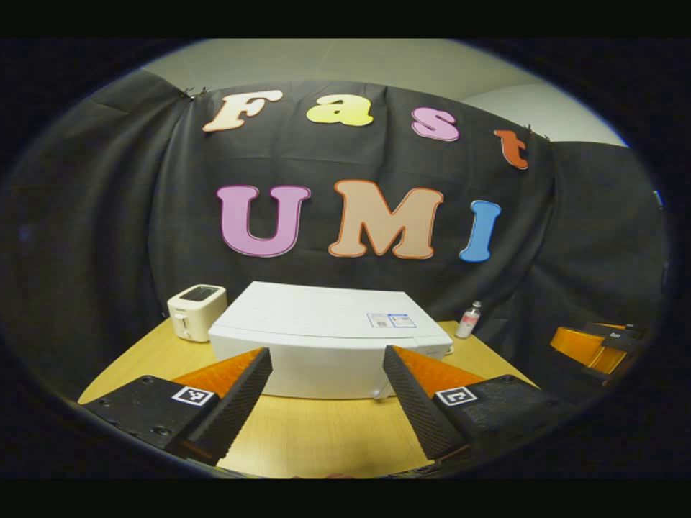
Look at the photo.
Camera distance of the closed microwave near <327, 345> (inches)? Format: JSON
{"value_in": 12.3}
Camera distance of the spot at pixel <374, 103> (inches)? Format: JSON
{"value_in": 26.4}
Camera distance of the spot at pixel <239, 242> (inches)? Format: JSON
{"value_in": 27.2}
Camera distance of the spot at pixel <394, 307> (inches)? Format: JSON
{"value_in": 18.7}
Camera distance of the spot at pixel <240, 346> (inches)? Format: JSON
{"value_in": 11.5}
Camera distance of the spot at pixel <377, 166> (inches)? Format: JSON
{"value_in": 27.8}
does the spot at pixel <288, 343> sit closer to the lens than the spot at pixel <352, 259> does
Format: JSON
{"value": true}
